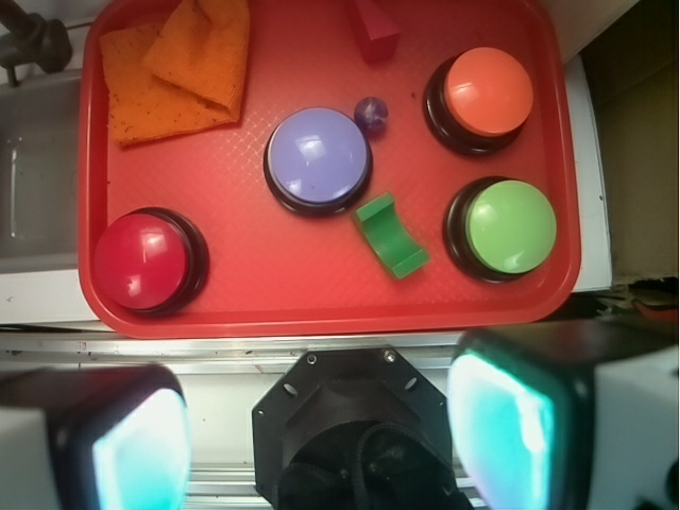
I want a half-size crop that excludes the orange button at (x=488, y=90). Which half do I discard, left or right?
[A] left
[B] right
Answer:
B
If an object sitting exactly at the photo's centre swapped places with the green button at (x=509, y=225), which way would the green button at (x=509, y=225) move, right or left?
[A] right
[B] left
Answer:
B
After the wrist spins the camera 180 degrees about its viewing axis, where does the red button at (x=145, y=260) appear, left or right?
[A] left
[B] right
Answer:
B
